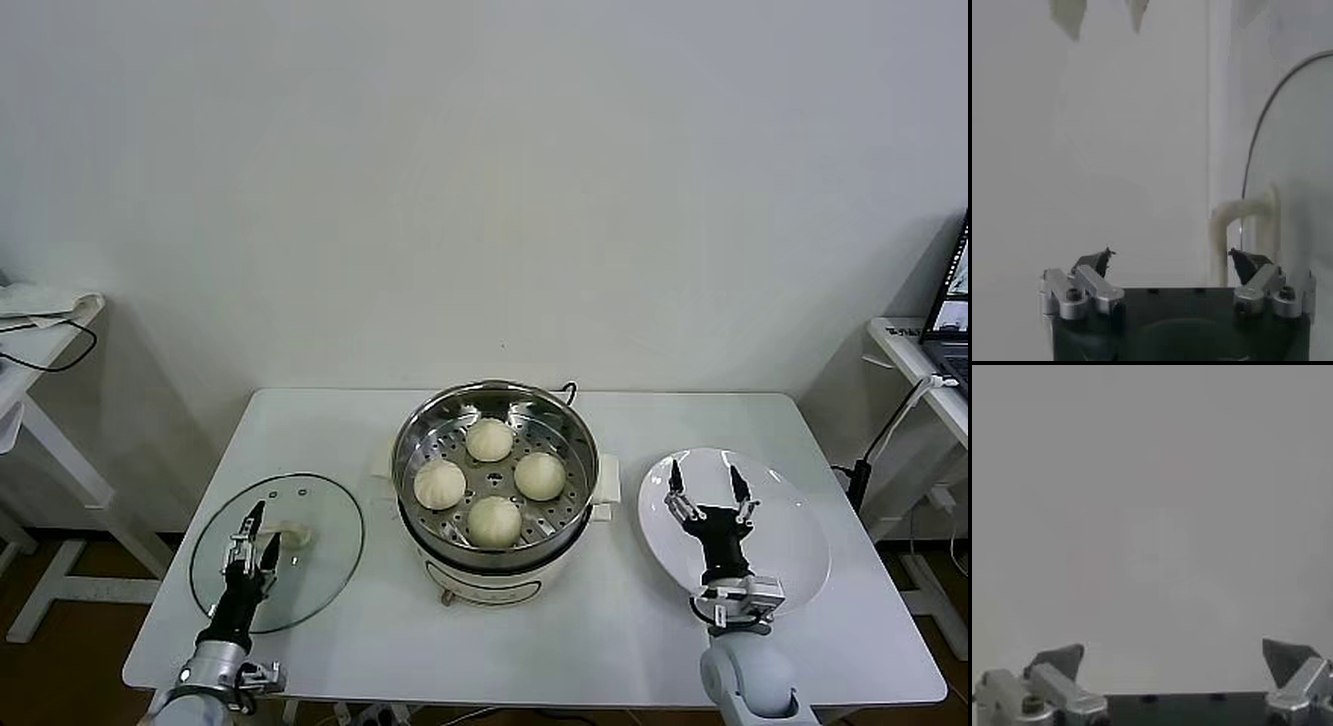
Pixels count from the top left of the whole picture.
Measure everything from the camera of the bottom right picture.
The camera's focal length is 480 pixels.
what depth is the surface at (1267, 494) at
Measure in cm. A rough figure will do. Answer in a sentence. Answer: The surface at (1267, 494) is at a depth of 54 centimetres.
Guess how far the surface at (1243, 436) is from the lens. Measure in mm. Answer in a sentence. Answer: The surface at (1243, 436) appears at a camera distance of 541 millimetres.
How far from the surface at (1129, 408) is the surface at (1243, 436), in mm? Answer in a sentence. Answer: The real-world distance between the surface at (1243, 436) and the surface at (1129, 408) is approximately 132 millimetres.
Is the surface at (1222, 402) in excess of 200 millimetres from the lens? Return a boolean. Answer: true
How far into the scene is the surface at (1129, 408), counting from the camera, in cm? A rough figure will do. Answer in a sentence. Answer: Along the camera's viewing axis, the surface at (1129, 408) is 53 centimetres out.
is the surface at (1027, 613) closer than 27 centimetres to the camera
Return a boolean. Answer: false
